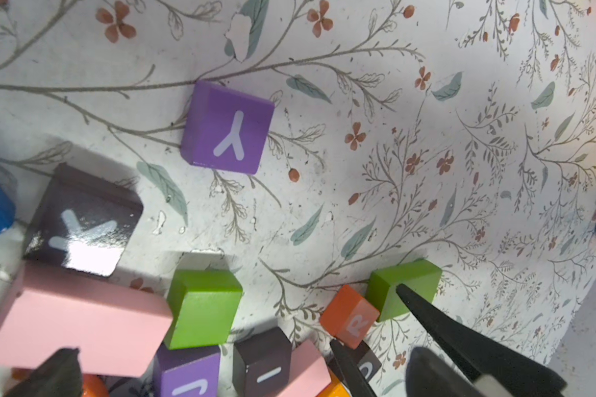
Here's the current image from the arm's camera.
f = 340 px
The distance from the cube at pixel column 87, row 216 to the green block at pixel column 205, row 292 is 2.4 inches.
The estimated depth of the cube at pixel column 87, row 216 from the camera is 4.5 inches.
The green block at pixel column 205, row 292 measures 1.2 inches across.
